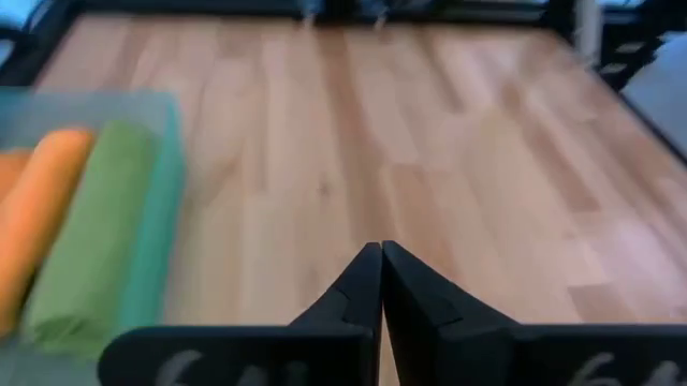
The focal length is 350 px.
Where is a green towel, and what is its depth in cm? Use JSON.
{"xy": [72, 314], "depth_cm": 18.7}
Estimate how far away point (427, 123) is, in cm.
40.2
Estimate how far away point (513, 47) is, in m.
0.54
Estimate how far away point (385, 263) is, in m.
0.09
